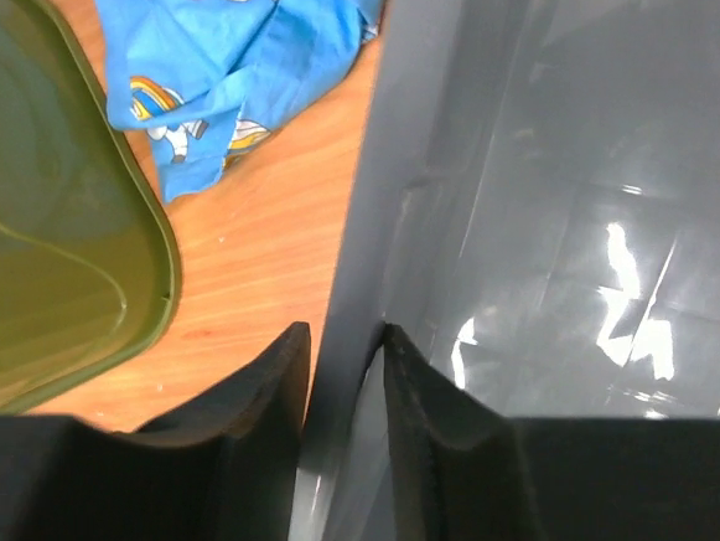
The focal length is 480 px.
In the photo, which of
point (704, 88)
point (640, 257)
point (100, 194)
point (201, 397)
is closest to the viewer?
point (201, 397)

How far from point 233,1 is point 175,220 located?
139mm

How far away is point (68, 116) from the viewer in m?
0.29

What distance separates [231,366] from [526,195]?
0.22 metres

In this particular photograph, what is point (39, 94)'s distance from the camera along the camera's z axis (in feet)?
0.91

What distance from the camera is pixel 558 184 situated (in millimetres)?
231

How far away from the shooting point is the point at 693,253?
0.725 ft

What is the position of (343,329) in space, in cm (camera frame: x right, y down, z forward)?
(-0.4, 1.3, 10.9)

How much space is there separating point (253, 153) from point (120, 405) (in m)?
0.22

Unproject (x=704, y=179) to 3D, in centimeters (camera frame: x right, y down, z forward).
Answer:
(15.5, -4.1, 21.3)

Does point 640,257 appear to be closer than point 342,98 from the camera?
Yes

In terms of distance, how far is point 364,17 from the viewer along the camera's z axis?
0.25 meters

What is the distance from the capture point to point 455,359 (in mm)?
267

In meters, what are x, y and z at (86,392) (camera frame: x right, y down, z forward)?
(-0.212, 0.095, 0.373)

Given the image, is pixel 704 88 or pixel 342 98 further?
pixel 342 98

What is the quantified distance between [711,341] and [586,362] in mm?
57

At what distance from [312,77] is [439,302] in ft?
0.46

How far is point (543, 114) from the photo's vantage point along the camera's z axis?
0.23 meters

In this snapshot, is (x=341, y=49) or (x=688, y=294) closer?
(x=688, y=294)

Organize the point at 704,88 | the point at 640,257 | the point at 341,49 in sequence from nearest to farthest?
the point at 704,88 → the point at 640,257 → the point at 341,49

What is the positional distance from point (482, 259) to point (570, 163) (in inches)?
2.46

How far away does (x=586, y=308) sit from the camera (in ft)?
0.79

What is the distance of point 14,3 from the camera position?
29.3 cm
